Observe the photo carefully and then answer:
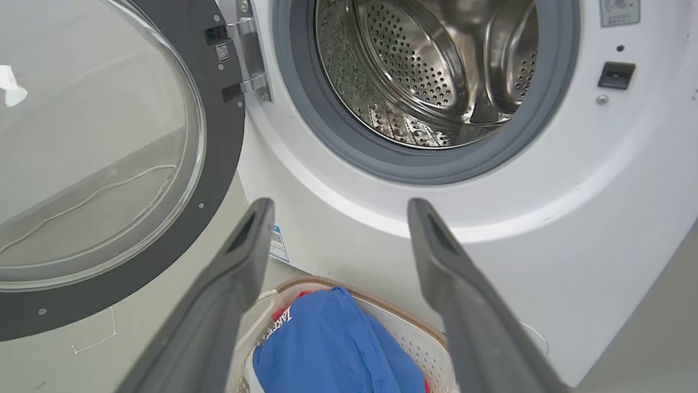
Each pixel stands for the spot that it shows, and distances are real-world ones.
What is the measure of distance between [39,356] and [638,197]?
1009 mm

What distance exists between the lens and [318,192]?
0.552 m

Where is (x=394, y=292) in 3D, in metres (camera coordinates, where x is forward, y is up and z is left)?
(0.606, -0.169, -0.079)

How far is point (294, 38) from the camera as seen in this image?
0.442 meters

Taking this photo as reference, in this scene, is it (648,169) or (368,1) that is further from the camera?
(368,1)

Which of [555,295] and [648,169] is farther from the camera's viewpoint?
[555,295]

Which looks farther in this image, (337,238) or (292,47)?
(337,238)

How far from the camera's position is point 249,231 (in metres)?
0.093

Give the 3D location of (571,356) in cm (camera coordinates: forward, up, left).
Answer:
(48.5, -22.5, -31.2)

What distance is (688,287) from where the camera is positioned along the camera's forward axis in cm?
67.5

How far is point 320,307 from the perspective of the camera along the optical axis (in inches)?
20.35

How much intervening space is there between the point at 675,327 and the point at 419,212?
799 mm

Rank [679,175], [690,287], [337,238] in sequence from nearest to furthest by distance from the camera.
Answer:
[679,175]
[337,238]
[690,287]

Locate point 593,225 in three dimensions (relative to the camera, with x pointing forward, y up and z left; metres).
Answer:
(0.357, -0.029, -0.252)

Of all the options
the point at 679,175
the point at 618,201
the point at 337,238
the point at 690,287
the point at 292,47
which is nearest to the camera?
the point at 679,175

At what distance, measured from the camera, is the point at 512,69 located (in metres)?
0.663

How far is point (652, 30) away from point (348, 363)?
1.585 feet

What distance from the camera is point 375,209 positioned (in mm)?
526

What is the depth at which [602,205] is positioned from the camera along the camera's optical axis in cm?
34.1

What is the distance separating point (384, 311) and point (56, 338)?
696 mm

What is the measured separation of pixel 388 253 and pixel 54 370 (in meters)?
0.685

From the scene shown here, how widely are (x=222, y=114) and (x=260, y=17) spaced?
5.43 inches

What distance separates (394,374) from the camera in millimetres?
472
